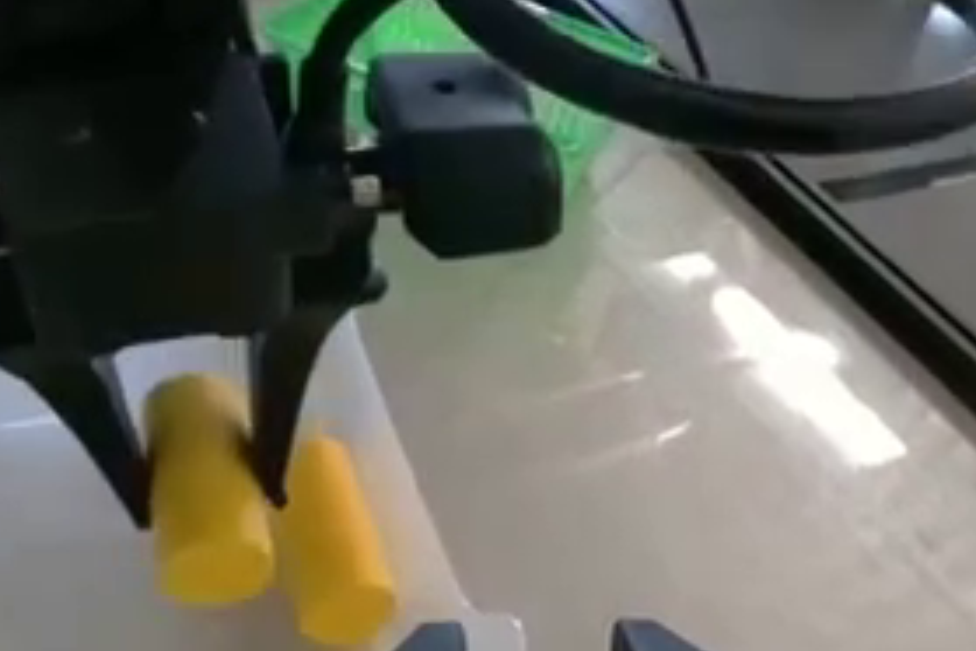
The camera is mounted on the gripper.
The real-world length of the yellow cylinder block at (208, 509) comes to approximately 67 mm.
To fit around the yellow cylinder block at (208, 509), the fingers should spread 27 mm.
